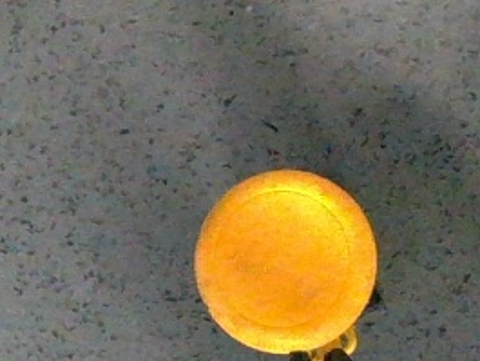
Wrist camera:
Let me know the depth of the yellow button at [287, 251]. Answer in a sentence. That's 141 mm.
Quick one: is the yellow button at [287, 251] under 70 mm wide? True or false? True.
